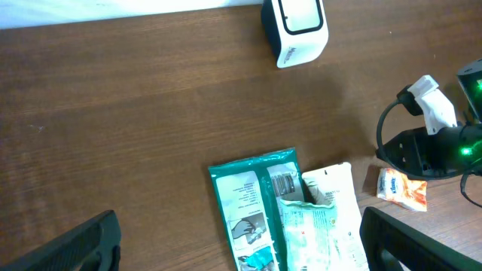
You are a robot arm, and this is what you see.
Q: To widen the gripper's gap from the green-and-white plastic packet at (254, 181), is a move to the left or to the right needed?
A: left
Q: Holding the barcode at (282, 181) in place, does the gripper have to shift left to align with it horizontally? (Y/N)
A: N
